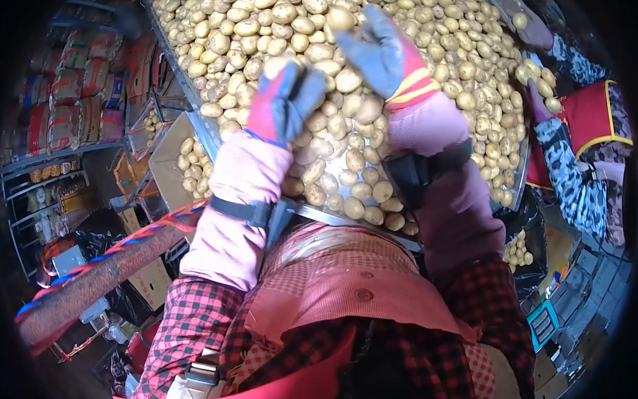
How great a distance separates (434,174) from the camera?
0.21m

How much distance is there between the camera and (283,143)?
0.895 ft

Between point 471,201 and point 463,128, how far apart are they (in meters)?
0.08

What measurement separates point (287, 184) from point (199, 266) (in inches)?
11.21

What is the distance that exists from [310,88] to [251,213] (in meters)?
0.20

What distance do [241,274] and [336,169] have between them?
33.0 centimetres

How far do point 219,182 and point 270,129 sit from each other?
94mm

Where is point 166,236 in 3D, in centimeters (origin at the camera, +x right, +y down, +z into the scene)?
(-18.6, 4.4, 20.6)

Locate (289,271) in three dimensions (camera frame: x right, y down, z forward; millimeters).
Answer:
(-42, 103, 291)

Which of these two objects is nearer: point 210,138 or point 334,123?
point 334,123

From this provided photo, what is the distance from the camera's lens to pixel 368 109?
0.38m

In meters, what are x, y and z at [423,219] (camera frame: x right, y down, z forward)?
(0.132, 0.024, 0.244)

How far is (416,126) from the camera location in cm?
20.4

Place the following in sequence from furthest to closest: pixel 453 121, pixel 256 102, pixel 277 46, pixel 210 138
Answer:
pixel 210 138 → pixel 277 46 → pixel 256 102 → pixel 453 121

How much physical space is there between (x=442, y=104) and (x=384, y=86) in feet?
0.24

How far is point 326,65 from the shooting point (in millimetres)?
350

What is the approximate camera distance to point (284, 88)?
23.3cm

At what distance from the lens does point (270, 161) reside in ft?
0.83

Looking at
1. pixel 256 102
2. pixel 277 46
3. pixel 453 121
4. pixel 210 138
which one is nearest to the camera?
pixel 453 121

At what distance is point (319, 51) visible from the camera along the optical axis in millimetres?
350

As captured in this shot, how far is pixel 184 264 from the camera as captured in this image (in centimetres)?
24.0

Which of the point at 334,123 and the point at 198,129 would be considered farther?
the point at 198,129
